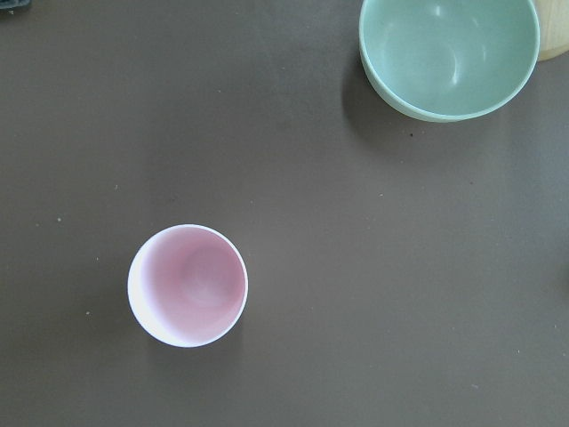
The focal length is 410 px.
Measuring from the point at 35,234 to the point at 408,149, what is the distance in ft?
1.06

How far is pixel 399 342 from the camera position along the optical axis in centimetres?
34.1

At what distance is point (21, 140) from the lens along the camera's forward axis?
0.35m

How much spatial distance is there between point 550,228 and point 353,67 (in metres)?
0.22

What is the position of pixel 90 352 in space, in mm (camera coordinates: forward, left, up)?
(337, 161, -115)

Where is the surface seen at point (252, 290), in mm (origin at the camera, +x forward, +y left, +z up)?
(343, 28, -65)

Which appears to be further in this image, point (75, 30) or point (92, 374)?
point (75, 30)

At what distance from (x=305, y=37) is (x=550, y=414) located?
0.38 metres

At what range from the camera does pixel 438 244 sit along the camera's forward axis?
1.140ft

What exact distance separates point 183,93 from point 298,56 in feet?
0.34

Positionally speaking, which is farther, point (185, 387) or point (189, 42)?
point (189, 42)

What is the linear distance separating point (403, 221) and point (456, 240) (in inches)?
1.87

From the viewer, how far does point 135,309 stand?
25.9cm

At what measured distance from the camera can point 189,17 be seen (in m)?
0.36

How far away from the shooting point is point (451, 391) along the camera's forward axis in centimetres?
33.8

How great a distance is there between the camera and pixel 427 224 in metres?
0.35

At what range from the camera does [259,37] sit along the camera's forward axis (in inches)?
14.14

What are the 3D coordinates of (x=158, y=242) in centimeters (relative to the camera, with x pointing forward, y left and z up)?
(27.1, 8.4, -2.0)

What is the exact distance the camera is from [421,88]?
13.65 inches

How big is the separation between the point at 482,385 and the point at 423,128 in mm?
220
